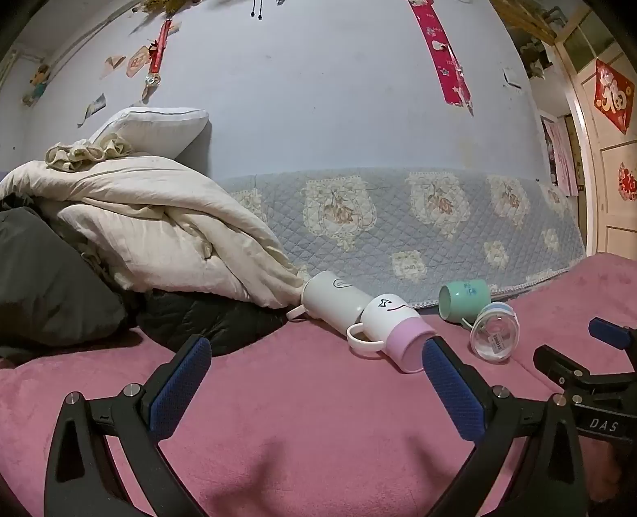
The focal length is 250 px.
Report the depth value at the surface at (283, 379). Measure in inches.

Approx. 10.3 inches.

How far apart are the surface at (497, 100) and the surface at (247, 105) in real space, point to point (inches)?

Approx. 37.6 inches.

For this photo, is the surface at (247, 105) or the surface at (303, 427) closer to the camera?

The surface at (303, 427).

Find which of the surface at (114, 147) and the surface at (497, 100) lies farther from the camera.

The surface at (497, 100).

